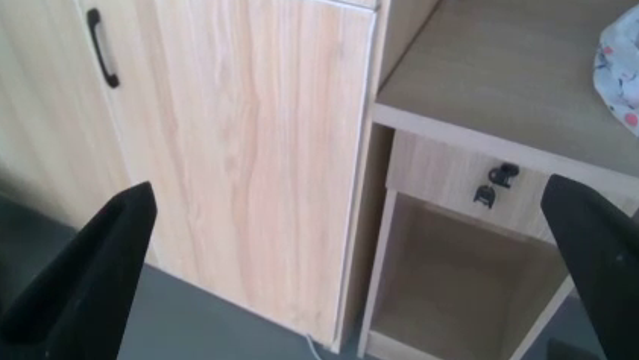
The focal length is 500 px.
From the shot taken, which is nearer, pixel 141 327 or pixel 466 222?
pixel 141 327

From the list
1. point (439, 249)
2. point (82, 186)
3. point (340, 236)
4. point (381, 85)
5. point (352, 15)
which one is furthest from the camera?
point (439, 249)

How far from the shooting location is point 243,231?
0.869 m

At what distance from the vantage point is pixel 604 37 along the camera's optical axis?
0.605 metres

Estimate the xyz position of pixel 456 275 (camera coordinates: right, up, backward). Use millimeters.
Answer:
(295, -209, -1069)

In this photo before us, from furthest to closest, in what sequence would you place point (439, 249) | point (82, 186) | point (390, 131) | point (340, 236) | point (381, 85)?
point (439, 249) > point (82, 186) > point (340, 236) > point (390, 131) > point (381, 85)

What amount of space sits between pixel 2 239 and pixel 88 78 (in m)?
0.669

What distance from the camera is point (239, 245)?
904 mm

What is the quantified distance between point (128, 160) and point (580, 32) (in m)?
0.738

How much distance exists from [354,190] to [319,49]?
207 millimetres

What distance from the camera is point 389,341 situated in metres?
0.980

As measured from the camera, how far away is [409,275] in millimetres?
1065

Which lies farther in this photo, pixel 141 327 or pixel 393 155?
pixel 141 327

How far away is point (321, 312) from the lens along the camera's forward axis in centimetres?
93.4

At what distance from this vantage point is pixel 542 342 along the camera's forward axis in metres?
1.087

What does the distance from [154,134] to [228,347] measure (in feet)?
1.673

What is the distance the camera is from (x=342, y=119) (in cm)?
63.1

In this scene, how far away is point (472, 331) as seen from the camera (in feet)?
3.233

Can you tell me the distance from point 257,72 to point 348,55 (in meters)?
0.129

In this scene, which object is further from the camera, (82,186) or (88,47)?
(82,186)

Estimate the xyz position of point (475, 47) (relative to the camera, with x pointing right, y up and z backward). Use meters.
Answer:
(0.209, 0.174, -0.686)

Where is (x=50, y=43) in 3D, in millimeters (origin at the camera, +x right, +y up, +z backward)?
(-411, 208, -763)

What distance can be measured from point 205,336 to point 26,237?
539mm
